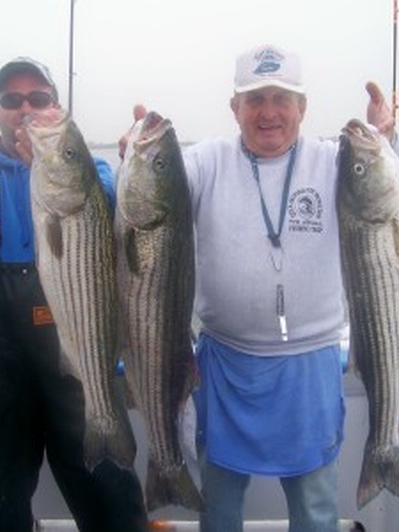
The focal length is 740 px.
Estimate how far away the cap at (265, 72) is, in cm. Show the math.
Edge pixels: (234, 69), (301, 69)
Real span ≈ 16.7 cm
Span in the image = 301 − 234 = 67 px
Depth = focal length × real span ÷ span in the image = 740 × 16.7 ÷ 67 = 184.4 cm
